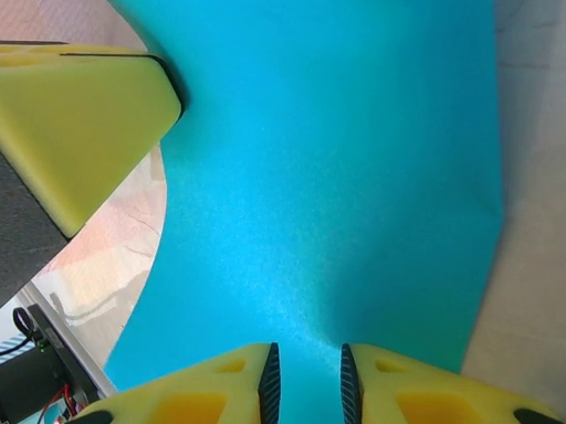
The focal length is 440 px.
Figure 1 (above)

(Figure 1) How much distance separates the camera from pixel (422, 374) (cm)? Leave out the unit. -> 7.3
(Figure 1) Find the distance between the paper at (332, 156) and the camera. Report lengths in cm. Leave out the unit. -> 7.5
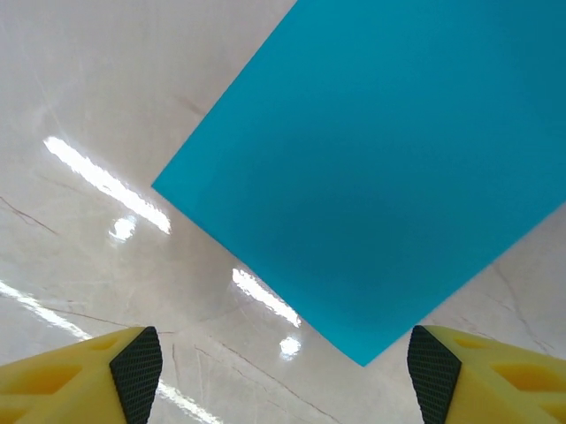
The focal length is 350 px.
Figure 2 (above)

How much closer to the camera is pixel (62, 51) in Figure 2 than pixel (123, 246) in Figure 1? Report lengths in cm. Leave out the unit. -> 9.1
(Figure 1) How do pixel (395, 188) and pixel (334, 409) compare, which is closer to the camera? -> pixel (395, 188)
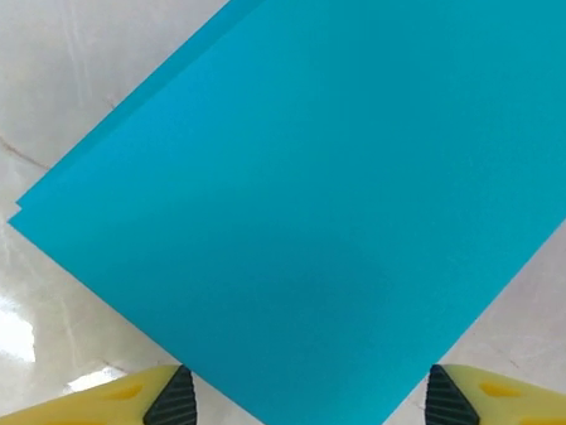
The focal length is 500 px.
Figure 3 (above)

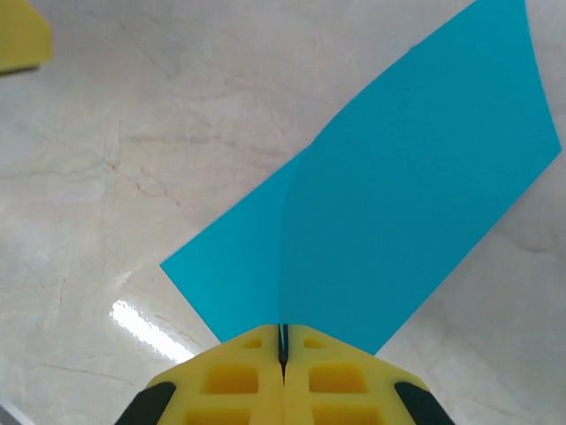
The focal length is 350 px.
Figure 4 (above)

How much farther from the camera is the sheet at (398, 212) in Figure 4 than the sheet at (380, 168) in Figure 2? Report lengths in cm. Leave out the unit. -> 7.9
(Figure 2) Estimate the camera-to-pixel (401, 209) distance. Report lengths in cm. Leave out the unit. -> 10.7
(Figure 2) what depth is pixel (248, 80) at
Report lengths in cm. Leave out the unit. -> 9.8
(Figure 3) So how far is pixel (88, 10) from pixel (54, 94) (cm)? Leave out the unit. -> 1.7
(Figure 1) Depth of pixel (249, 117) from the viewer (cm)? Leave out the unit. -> 9.0
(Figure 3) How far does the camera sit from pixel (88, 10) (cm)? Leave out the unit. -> 9.3
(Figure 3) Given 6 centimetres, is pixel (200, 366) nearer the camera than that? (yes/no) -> no
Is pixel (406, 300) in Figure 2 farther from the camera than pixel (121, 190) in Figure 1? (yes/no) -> no
